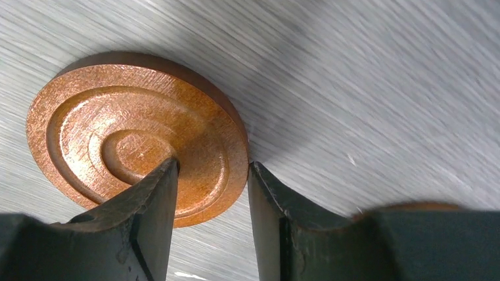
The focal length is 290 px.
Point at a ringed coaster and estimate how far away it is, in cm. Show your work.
Position in the image: (127, 111)
Edges: (28, 112), (248, 159)
Span in pixels = sqrt((248 - 28)^2 + (159 - 112)^2) = 225 px
Real span: about 10.5 cm
Distance = focal length * real span / span in pixels = 290 * 10.5 / 225 = 13.5 cm
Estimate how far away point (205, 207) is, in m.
0.159
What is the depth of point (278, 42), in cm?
11.1
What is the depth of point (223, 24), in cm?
10.9
